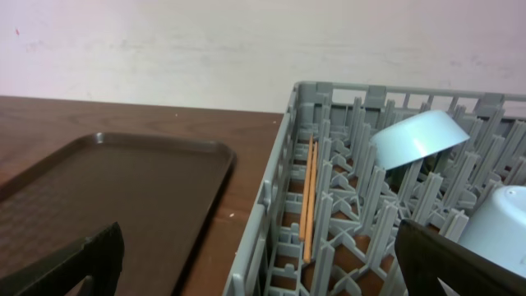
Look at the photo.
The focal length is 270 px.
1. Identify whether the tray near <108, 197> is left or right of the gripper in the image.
Left.
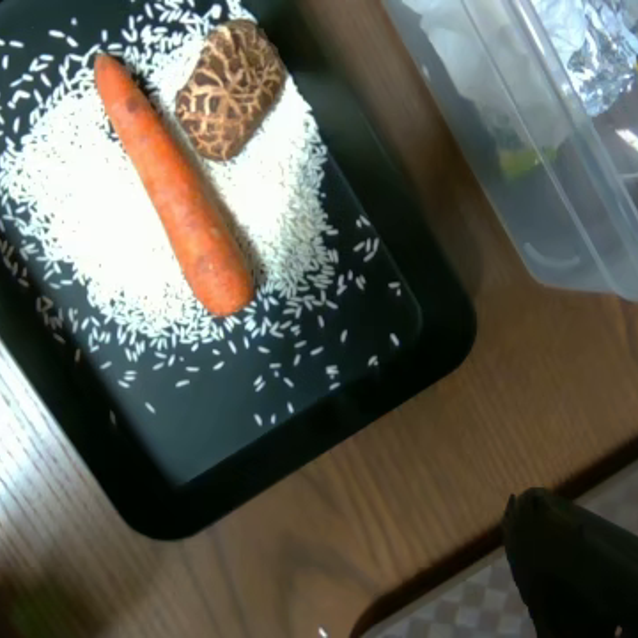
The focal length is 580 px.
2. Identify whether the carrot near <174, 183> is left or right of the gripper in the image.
Left.
